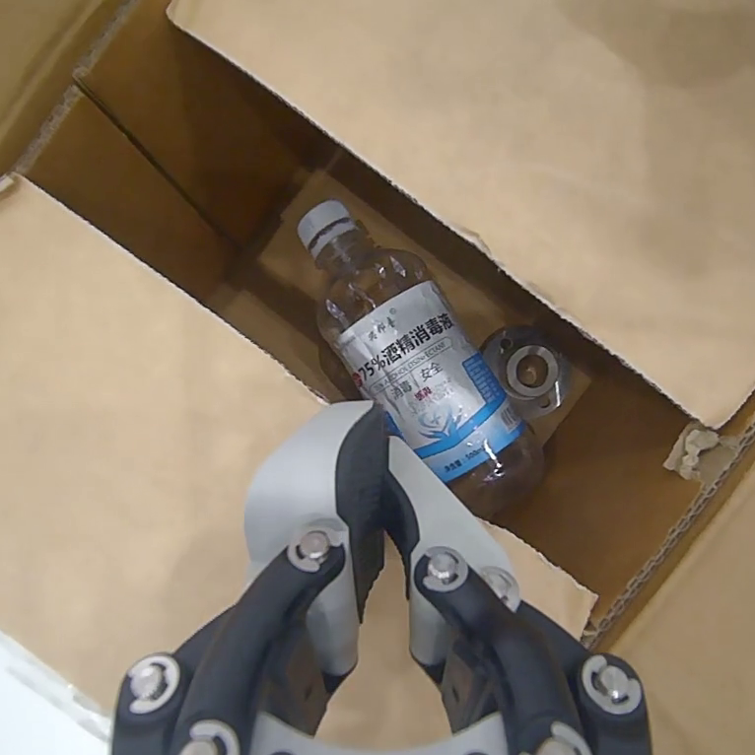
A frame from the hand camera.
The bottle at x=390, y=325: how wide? 2.4 inches
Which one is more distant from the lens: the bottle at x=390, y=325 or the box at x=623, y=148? the bottle
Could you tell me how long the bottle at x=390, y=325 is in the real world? 7.2 inches
